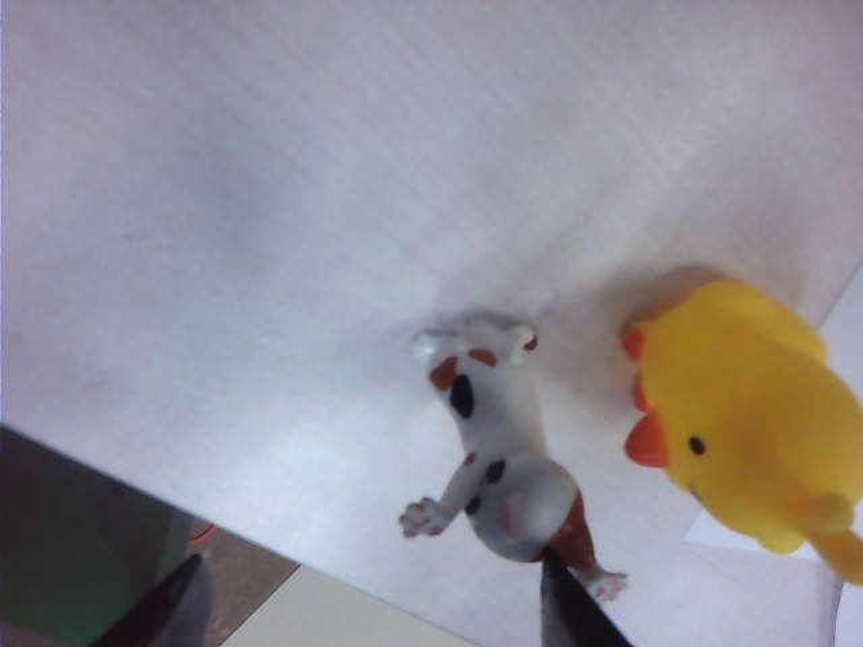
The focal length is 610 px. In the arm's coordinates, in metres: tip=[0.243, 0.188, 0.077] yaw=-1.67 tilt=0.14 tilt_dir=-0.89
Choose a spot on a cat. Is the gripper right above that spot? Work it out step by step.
Cat: at (500, 458)
Going straight down, the gripper lands at: (383, 392)
Offset right in the image ≈ 0.020 m
Offset up in the image ≈ 0.008 m, after correcting for the viewing angle (in raw pixels, the point is below the landing spot)
Image right, in the arm's axes = (cos(yaw), sin(yaw)) = (cos(-1.67), sin(-1.67)) = (-0.099, -0.995)
Image up, in the arm's axes = (-sin(yaw), cos(yaw)) = (0.995, -0.099)
Move = offset right * image right + offset up * image up = 0.020 * (-0.099, -0.995) + 0.008 * (0.995, -0.099) = (0.006, -0.021) m
Target = tip + move = (0.243, 0.188) + (0.006, -0.021) = (0.249, 0.167) m
Distance to move = sqrt(0.006^2 + (-0.021)^2) = 0.022 m
Lined up (within 0.02 m)? 0.022 >= 0.02, so no
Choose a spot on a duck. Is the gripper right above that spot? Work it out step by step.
Duck: at (754, 418)
Going straight down, the gripper lands at: (383, 392)
Offset right in the image ≈ 0.065 m
Offset up in the image ≈ 0.014 m, after correcting for the viewing angle (in raw pixels, the point is below the landing spot)
Image right, in the arm's axes = (cos(yaw), sin(yaw)) = (cos(-1.67), sin(-1.67)) = (-0.099, -0.995)
Image up, in the arm's axes = (-sin(yaw), cos(yaw)) = (0.995, -0.099)
Move = offset right * image right + offset up * image up = 0.065 * (-0.099, -0.995) + 0.014 * (0.995, -0.099) = (0.007, -0.066) m
Target = tip + move = (0.243, 0.188) + (0.007, -0.066) = (0.250, 0.122) m
Distance to move = sqrt(0.007^2 + (-0.066)^2) = 0.066 m
Lined up (within 0.02 m)? 0.066 >= 0.02, so no
